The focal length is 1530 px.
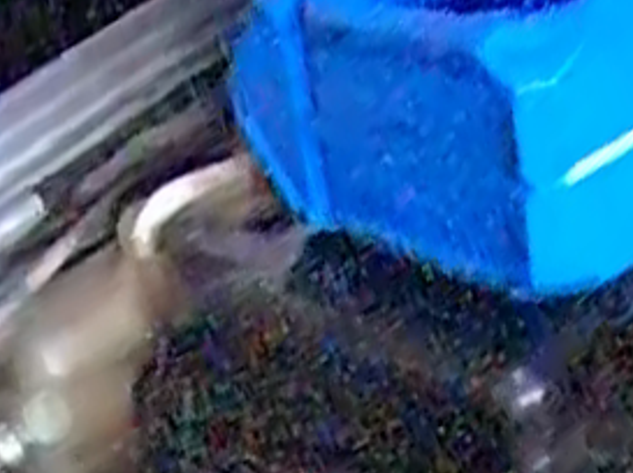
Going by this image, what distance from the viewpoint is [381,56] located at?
0.56 m

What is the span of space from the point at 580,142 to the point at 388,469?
0.15 metres

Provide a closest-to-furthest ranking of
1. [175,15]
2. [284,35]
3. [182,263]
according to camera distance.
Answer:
[284,35], [182,263], [175,15]

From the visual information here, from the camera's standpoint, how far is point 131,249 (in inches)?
24.46

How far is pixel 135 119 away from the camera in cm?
68.0

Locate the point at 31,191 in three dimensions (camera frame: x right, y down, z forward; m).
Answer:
(-0.116, -0.018, 0.624)

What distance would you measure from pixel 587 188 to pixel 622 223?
3.2 centimetres

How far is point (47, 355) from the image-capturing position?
62.7 cm

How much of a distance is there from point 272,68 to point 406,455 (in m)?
0.14

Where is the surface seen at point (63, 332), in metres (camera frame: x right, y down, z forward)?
(-0.104, 0.040, 0.629)

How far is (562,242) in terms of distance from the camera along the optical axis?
0.48 meters

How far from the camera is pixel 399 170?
22.39 inches

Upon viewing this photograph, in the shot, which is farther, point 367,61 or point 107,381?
point 107,381

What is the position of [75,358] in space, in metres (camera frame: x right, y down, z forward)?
(-0.101, 0.051, 0.637)

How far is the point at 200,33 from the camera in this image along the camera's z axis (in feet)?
2.33

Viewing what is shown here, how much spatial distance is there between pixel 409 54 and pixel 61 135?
0.17 meters

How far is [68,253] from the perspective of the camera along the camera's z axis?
26.08 inches

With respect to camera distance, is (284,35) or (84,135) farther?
(84,135)

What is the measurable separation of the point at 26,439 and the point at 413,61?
192 mm

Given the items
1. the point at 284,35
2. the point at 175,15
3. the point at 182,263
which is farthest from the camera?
the point at 175,15

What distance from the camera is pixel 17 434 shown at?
0.51 m

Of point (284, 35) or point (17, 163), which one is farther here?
point (17, 163)

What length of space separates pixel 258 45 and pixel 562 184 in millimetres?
131
